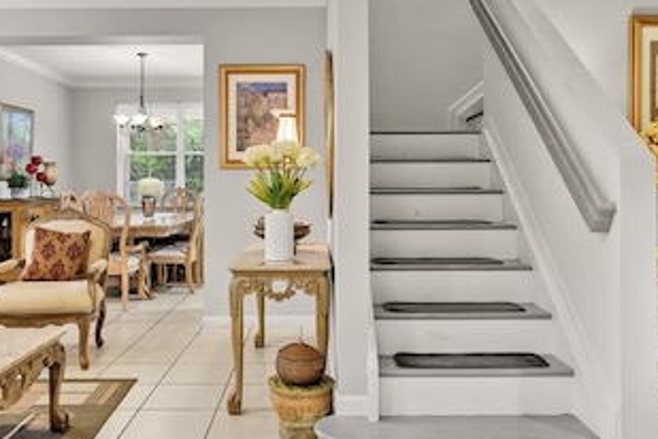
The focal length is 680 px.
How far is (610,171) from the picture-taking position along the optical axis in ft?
8.13

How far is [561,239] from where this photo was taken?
2986 millimetres

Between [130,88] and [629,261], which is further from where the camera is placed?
[130,88]

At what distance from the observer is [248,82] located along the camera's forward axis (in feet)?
17.7

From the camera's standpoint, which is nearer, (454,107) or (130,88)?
(454,107)

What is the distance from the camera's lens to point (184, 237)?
823 centimetres

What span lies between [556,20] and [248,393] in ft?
9.32

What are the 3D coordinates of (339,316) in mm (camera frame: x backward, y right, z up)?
(-2863, 42, -396)

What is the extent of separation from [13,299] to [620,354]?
326 cm

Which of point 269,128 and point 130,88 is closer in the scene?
point 269,128

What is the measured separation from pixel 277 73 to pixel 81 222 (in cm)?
189

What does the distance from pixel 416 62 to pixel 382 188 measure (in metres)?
1.60

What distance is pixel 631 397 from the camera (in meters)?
2.45

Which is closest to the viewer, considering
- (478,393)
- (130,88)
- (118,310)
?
(478,393)

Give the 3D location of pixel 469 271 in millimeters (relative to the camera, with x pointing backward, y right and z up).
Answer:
(-3269, 663, -240)

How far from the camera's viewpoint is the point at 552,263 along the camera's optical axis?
3.07 m

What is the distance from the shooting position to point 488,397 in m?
2.82

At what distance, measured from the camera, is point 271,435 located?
3.09 meters

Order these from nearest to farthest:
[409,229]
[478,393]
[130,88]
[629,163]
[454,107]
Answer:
[629,163], [478,393], [409,229], [454,107], [130,88]

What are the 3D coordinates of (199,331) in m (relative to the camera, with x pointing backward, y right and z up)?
(-5.21, -0.99, -0.84)

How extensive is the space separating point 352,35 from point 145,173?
24.7 ft

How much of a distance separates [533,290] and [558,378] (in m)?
0.55

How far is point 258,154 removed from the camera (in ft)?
10.9
